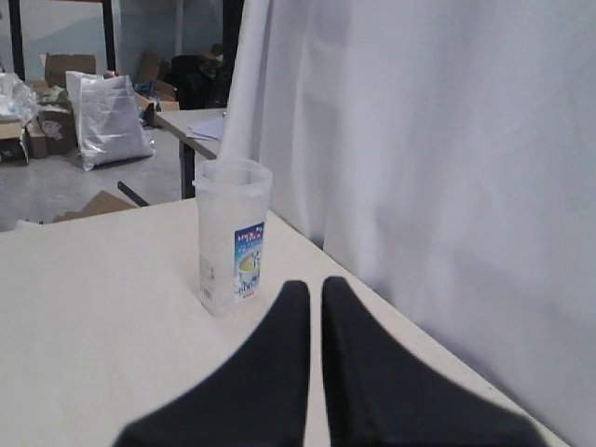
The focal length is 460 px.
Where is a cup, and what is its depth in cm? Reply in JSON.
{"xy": [226, 244], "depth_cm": 49.7}
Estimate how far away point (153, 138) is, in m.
3.498
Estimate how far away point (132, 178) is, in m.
2.817
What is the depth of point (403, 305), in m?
0.598
